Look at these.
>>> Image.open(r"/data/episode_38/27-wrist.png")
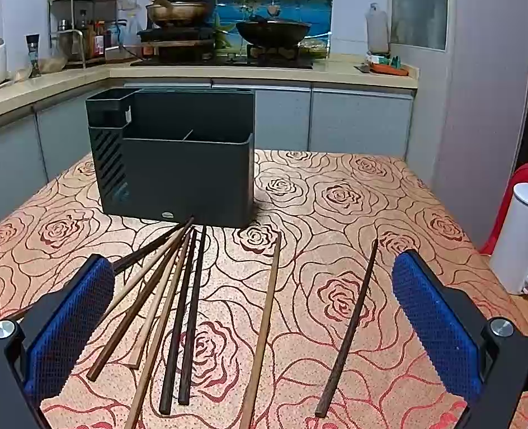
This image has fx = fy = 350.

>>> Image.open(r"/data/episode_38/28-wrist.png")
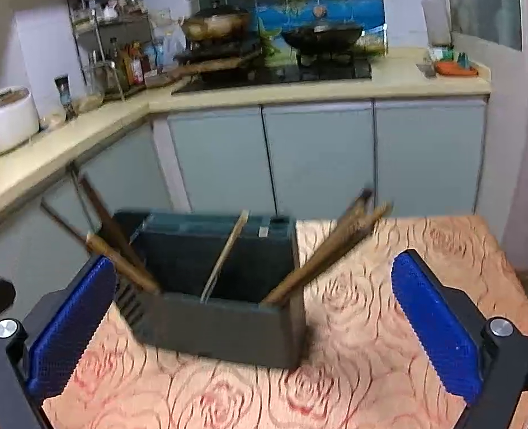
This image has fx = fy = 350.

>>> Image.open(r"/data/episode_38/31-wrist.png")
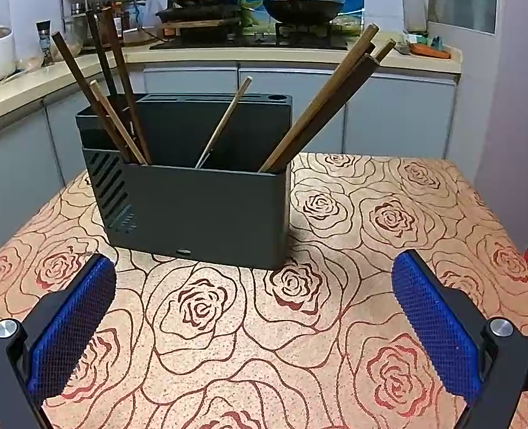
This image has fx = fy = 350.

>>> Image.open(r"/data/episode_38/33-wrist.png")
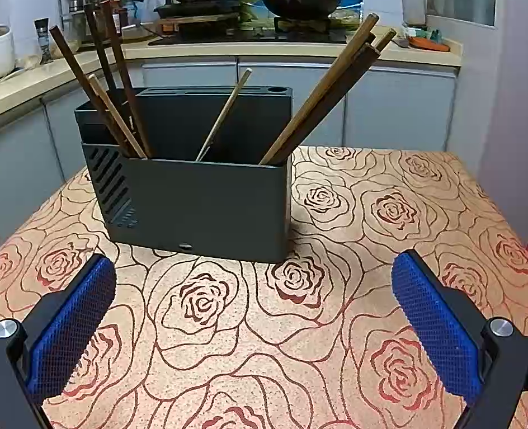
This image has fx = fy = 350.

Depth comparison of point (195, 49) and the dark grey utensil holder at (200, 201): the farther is point (195, 49).
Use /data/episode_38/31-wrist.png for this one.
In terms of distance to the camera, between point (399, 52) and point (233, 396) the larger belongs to point (399, 52).
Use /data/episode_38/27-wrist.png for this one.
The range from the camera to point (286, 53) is 137.2 centimetres.
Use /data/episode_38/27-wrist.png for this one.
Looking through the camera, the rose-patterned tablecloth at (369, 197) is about 51.6 centimetres away.
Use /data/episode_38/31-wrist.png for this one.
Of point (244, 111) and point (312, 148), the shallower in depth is point (244, 111).
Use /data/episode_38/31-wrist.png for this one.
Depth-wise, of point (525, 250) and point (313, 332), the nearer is point (313, 332).
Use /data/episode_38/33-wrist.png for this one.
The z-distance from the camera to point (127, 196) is 33.8 centimetres.
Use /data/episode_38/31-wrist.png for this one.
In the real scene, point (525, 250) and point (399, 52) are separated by 83.8 centimetres, point to point.
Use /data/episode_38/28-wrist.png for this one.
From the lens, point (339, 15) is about 132.0 centimetres away.
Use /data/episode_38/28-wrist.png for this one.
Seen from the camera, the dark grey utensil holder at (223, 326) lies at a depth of 32.6 centimetres.
